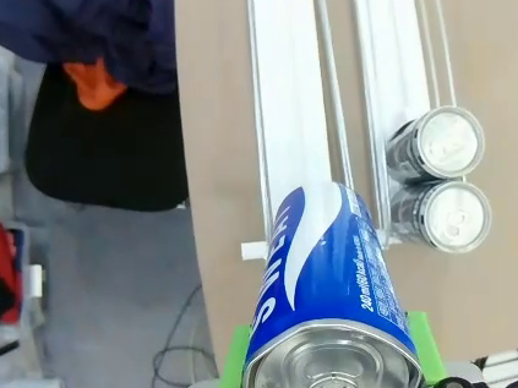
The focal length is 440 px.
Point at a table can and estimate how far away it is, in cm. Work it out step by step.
Position in the image: (443, 214)
Endpoints: (441, 181), (441, 250)
Span in the image = 250 - 181 = 69 px
True span: about 5.2 cm
Distance from the camera = focal length * true span / span in the image = 440 * 5.2 / 69 = 33.2 cm
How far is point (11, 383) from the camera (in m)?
1.337
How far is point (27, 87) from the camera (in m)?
1.311
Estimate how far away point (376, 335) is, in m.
0.112
